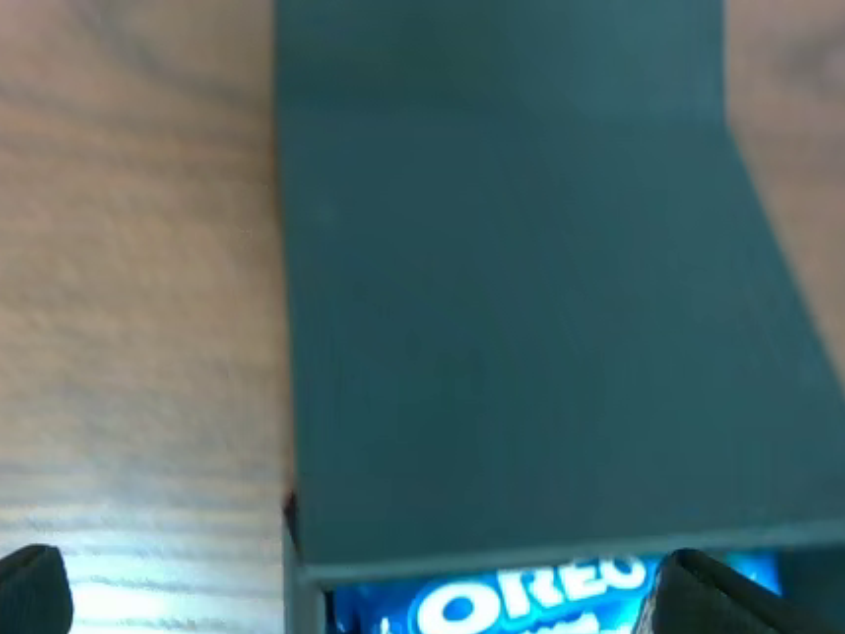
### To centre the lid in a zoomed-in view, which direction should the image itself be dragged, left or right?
left

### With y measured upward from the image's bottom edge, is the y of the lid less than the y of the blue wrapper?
no

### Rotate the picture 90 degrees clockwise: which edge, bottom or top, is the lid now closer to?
bottom

